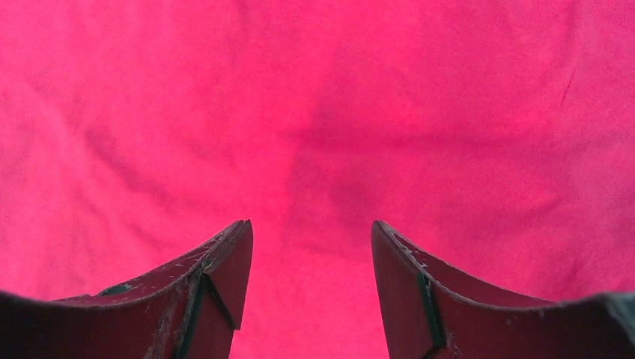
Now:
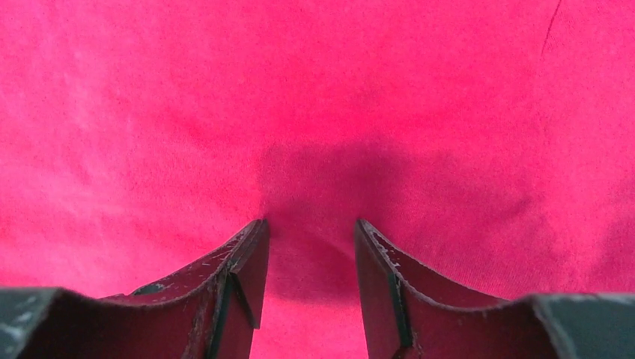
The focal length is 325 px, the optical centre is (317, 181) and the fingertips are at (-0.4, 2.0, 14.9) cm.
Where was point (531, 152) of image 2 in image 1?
[549, 168]
